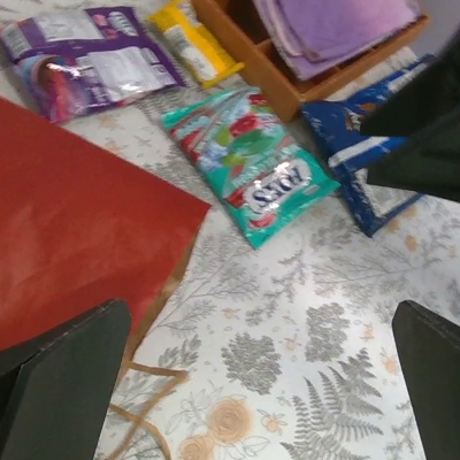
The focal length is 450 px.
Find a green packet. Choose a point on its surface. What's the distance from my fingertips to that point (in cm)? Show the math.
Where the fingertips would meet: pixel (259, 308), depth ≈ 14.9 cm
Green packet: pixel (266, 179), depth ≈ 50.1 cm
Ahead = object depth - fingertip depth = 50.1 - 14.9 = 35.2 cm
Right of the fingertips ≈ -0.1 cm
Down from the fingertips ≈ -10.0 cm
Straight-line distance = √(ahead² + right² + down²) = √(35.2² + (-0.1)² + (-10.0)²) = 36.6 cm
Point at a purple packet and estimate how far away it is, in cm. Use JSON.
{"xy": [90, 61], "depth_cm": 47.0}
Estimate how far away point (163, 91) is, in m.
0.52
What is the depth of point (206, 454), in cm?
39.3
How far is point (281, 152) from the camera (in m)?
0.52
